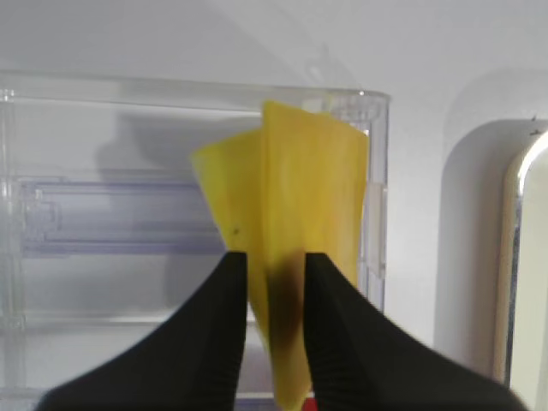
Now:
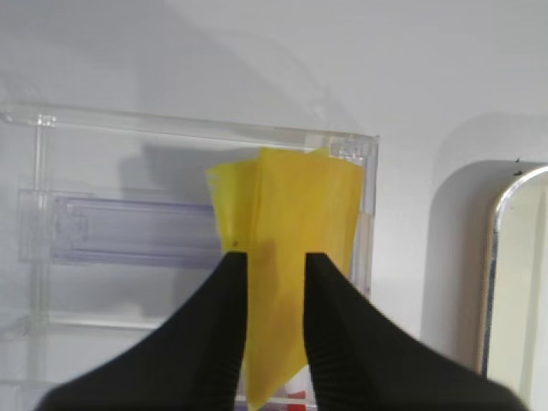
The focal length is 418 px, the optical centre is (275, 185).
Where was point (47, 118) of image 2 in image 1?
[4, 92]
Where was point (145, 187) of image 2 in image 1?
[125, 167]
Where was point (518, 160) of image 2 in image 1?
[534, 118]
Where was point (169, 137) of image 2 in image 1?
[149, 108]
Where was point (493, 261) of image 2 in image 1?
[517, 228]
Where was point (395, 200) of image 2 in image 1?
[404, 168]
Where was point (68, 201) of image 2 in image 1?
[37, 187]
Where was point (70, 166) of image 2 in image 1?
[36, 146]
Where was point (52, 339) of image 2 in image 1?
[30, 341]
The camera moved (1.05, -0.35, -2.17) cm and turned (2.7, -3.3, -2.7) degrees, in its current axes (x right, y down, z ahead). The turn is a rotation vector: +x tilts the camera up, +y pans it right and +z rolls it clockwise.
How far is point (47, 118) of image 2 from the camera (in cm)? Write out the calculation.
Same point in image 1: (4, 92)
Lens distortion: small
Corrected for the turn = (4, 92) rotated by (-2.7, 3.3, 2.7) degrees = (43, 104)
Shift in y = 104 − 118 = -14 px
Pixels from centre = 104 − 185 = -81 px
Depth = (focal length × move down − pixels from centre × move ahead) ÷ shift = (418 × (-0.35) − (-81) × (-2.17)) ÷ (-14) = (-146.3 − 175.77) ÷ (-14) = -322.07 ÷ (-14) = 23.0 cm
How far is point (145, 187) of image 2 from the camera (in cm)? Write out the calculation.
Same point in image 1: (125, 167)
Lens distortion: small
Corrected for the turn = (125, 167) rotated by (-2.7, 3.3, 2.7) degrees = (152, 181)
Shift in x = 152 − 145 = 7 px, too small to triangulate
Estimated depth ≈ 22.4 cm
